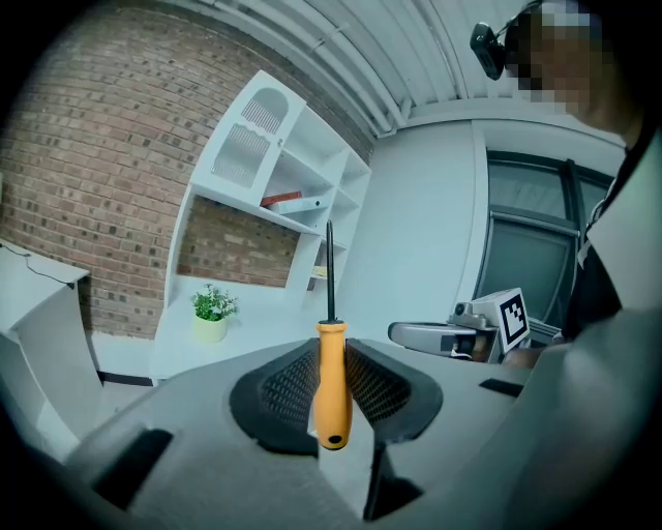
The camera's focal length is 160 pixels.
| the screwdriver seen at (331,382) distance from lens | 10.1 centimeters |
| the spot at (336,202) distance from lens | 113.8 centimeters |
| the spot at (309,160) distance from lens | 99.2 centimeters |
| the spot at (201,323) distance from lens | 40.6 centimeters |
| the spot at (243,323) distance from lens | 61.0 centimeters |
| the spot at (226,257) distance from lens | 84.6 centimeters |
